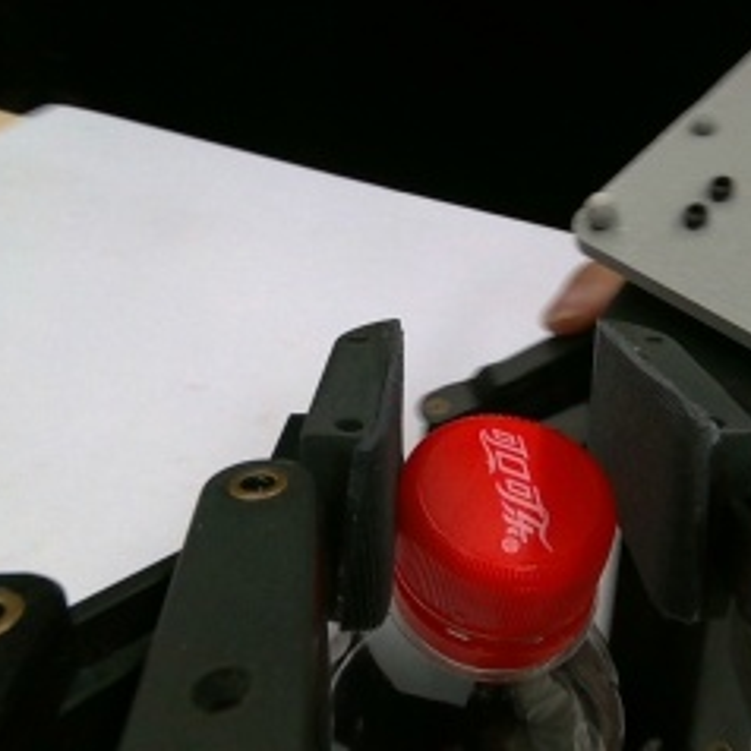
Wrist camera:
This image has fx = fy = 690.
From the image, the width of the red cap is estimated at 1.1 inches.
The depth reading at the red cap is 3.7 inches.
